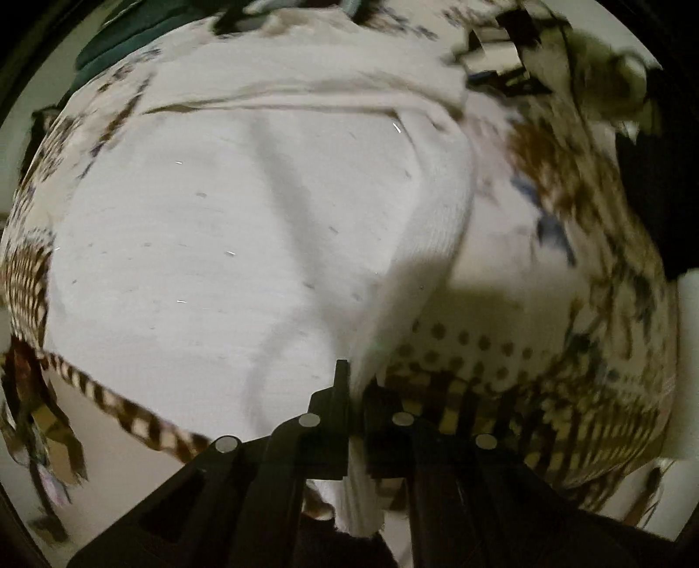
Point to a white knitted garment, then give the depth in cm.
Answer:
[219, 240], 18.8 cm

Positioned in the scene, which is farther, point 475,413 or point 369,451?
point 475,413

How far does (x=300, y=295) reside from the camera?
169mm

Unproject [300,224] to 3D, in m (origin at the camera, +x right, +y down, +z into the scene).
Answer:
(-0.036, -0.049, 0.180)

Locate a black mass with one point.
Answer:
(655, 196)

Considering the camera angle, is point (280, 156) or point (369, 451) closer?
point (369, 451)

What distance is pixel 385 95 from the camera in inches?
7.14

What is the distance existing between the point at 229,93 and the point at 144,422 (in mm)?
337

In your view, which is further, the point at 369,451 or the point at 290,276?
the point at 290,276

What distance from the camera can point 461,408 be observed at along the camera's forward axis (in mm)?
160

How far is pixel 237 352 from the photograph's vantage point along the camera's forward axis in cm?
17.3

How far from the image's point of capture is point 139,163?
0.204m

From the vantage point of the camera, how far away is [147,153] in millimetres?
206

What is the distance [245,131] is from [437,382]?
267 millimetres

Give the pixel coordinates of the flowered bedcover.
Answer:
[568,262]

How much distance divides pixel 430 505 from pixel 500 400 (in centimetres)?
15.5

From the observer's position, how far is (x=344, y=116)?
0.189 meters

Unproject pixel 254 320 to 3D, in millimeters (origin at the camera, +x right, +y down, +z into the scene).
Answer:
(-67, 18, 175)

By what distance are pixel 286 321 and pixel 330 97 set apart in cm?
19.2

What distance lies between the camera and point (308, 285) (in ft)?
0.559
